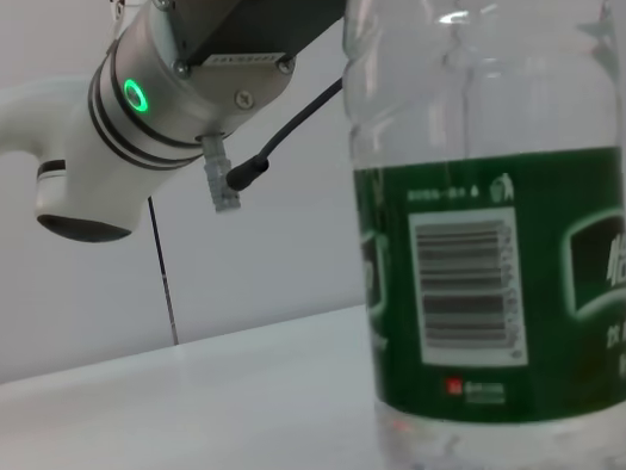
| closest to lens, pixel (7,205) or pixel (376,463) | Pixel (376,463). |
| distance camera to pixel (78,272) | 74.3 centimetres. |
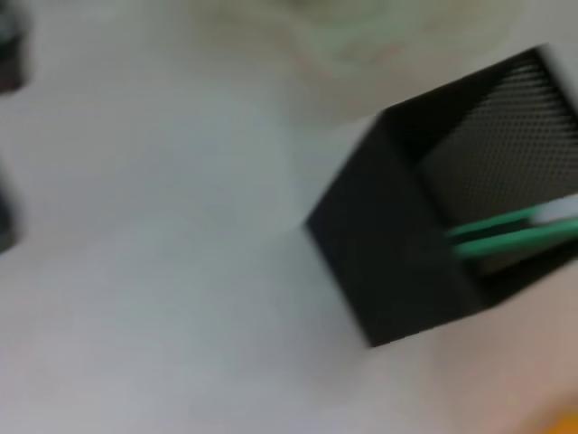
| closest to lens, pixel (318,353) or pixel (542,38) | Pixel (318,353). |
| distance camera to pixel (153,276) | 25.5 centimetres. |
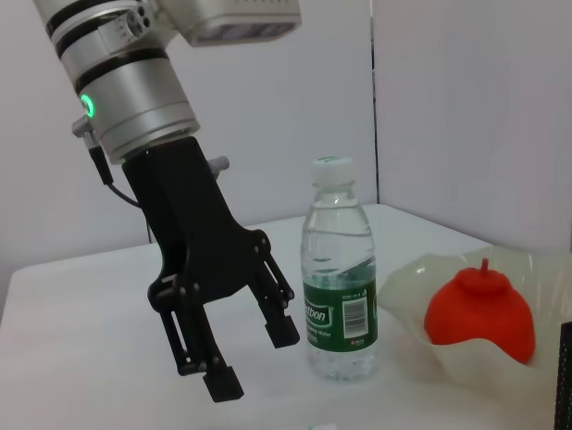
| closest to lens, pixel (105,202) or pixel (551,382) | Pixel (551,382). |
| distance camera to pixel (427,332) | 48.3 centimetres. |
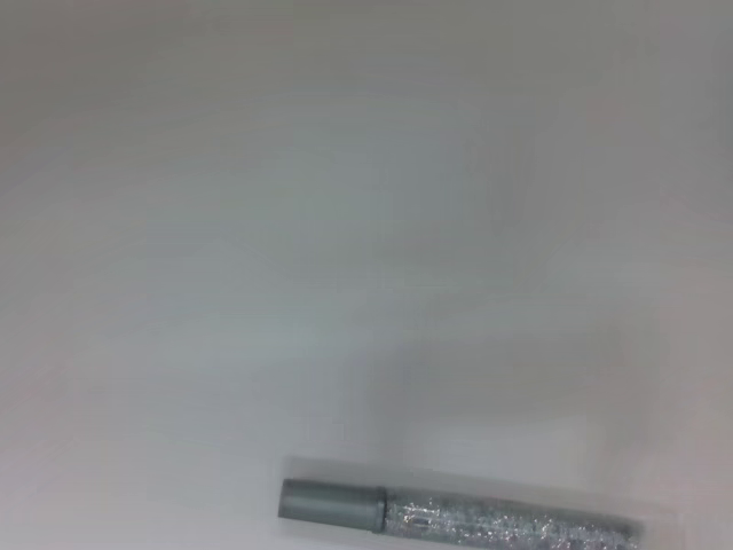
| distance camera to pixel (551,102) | 24.5 centimetres. |
